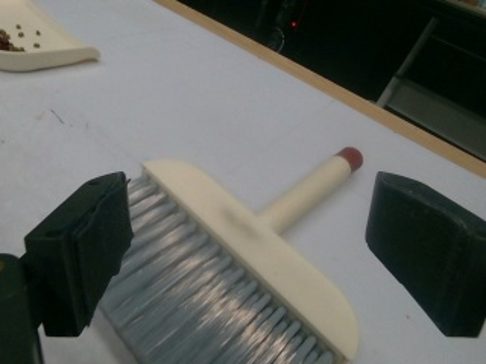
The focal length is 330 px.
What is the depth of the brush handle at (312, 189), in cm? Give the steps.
Actual size ≈ 2.1 cm
Edges: (303, 177), (321, 200)
Apparent size = sqrt((321 - 303)^2 + (200 - 177)^2) = 29 px
Depth = focal length * actual size / apparent size = 330 * 2.1 / 29 = 23.9 cm
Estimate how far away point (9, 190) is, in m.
0.203
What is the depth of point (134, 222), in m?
0.190
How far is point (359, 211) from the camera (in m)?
0.268
